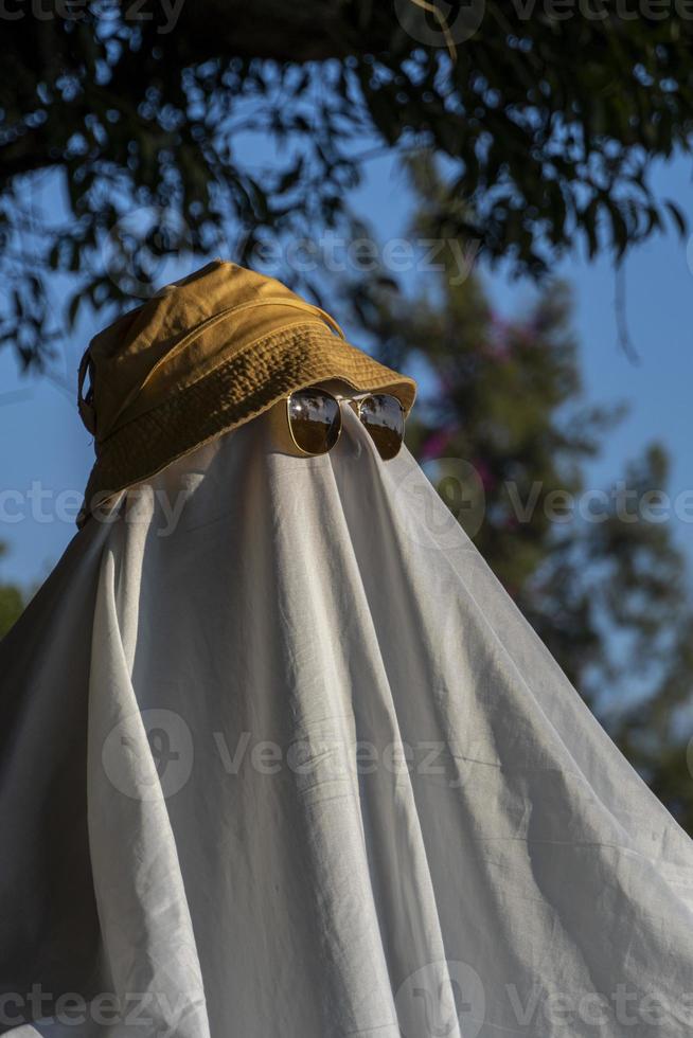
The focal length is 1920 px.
<question>What's the distance from my viewpoint to the yellow bucket hat?
A. 220 centimetres
B. 155 centimetres</question>
<answer>B</answer>
<question>How far back from the lens is the hat brim?
A. 76 centimetres
B. 152 centimetres</question>
<answer>B</answer>
<question>is the dark sunglass lens at 314,421 thinner than 8 centimetres across
A. Yes
B. No</question>
<answer>A</answer>
<question>How far from the dark sunglass lens at 314,421 is the gold sunglasses frame at 339,401?
A. 3 centimetres
B. 6 centimetres</question>
<answer>B</answer>
